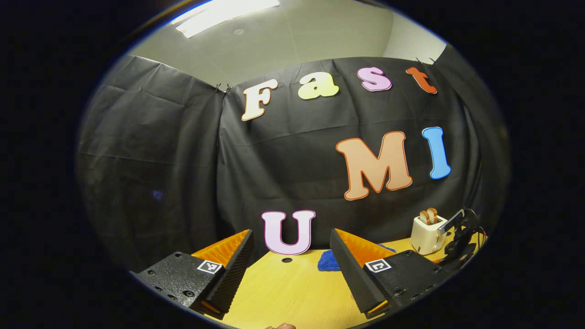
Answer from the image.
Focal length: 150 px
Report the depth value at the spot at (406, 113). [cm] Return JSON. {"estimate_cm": 50.6}
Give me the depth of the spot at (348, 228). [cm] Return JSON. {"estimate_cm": 61.6}
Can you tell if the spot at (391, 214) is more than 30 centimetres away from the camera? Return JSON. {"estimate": true}
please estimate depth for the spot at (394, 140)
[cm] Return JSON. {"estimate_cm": 52.8}
